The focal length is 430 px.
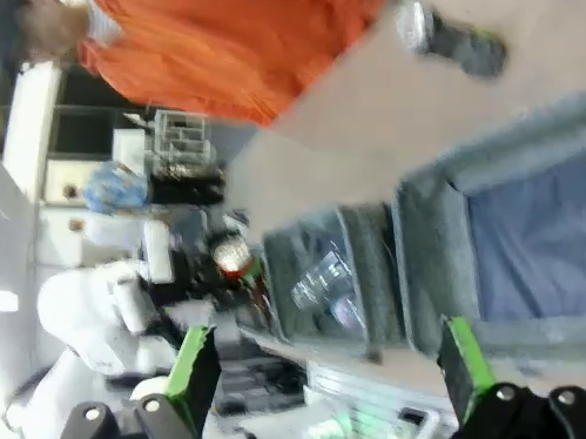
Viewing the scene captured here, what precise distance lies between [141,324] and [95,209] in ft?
13.126

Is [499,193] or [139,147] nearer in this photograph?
[499,193]

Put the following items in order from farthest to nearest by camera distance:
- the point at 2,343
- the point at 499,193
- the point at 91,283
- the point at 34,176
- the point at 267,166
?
the point at 34,176
the point at 2,343
the point at 267,166
the point at 91,283
the point at 499,193

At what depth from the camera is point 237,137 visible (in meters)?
4.285

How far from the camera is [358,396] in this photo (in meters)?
0.938

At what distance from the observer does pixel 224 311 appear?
54.9 cm

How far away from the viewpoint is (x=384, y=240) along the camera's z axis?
573 millimetres

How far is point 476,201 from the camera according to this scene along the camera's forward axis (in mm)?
467

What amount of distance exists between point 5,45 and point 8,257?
4.222 m

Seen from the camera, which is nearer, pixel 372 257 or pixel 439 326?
pixel 439 326

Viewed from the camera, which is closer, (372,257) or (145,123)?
(372,257)

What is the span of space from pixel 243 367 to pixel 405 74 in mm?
2332

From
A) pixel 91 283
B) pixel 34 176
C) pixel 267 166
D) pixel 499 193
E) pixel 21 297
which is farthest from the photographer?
pixel 34 176

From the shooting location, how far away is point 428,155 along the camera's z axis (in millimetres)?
552

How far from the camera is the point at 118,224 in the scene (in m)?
4.528

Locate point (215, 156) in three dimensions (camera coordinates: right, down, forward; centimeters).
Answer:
(-94.6, -75.8, 504.9)

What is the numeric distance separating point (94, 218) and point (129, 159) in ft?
2.746

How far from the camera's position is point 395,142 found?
0.618 metres

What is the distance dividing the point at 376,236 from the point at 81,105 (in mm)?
6184

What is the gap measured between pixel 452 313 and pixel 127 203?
13.545ft

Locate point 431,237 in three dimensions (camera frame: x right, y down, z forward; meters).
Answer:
(0.168, 0.023, 0.496)

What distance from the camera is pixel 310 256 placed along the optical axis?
82.6 cm

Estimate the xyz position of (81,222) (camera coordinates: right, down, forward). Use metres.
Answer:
(-2.682, 0.048, 4.918)
